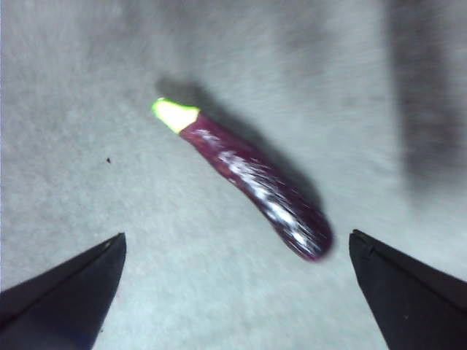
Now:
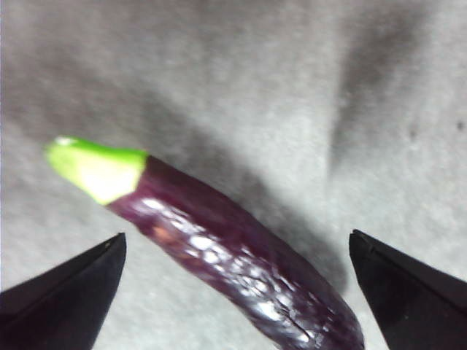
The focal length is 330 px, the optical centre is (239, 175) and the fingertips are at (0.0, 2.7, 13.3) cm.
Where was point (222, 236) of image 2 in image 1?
[239, 151]
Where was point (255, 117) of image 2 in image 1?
[254, 94]
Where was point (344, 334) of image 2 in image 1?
[316, 218]
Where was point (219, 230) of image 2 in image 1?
[237, 148]
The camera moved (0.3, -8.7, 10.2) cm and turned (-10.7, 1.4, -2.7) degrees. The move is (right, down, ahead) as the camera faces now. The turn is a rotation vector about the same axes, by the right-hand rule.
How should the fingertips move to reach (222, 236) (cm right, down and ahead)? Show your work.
In image 1: (239, 151)
Lens distortion: small
With the camera's turn undone = (239, 151) rotated by (10.7, -1.4, 2.7) degrees = (233, 87)
Disparity in y = 87 − 236 = -149 px
Pixels from centre = 87 − 175 = -88 px
Depth = (focal length × move down − pixels from centre × move ahead) / disparity = (330 × (-8.7) − (-88) × 10.2) / (-149) = (-2871 − (-897.6)) / (-149) = -1973.4 / (-149) = 13.2 cm
Right of the camera = (x − centre x) × depth / focal length = (222 − 239) × 13.2 / 330 = -0.7 cm
Down from the camera = (y − centre y) × depth / focal length = (236 − 175) × 13.2 / 330 = 2.4 cm
From the fingertips = (right, down, depth) − fingertips = (-0.7, 2.4, 13.2) − (0.0, 2.7, 13.3) = (-0.7, -0.3, -0.1) cm
Is that point where the fingertips would close? yes
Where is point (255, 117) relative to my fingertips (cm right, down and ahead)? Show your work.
In image 1: (254, 94)
Lens distortion: small
With the camera's turn undone = (254, 94) rotated by (10.7, -1.4, 2.7) degrees = (252, 25)
Disparity in y = 25 − 117 = -92 px
Pixels from centre = 25 − 175 = -150 px
Depth = (focal length × move down − pixels from centre × move ahead) / disparity = (330 × (-8.7) − (-150) × 10.2) / (-92) = (-2871 − (-1530)) / (-92) = -1341 / (-92) = 14.6 cm
Right of the camera = (x − centre x) × depth / focal length = (255 − 239) × 14.6 / 330 = 0.7 cm
Down from the camera = (y − centre y) × depth / focal length = (117 − 175) × 14.6 / 330 = -2.6 cm
From the fingertips = (right, down, depth) − fingertips = (0.7, -2.6, 14.6) − (0.0, 2.7, 13.3) = (0.7, -5.3, 1.3) cm
Is that point where the fingertips would close? no
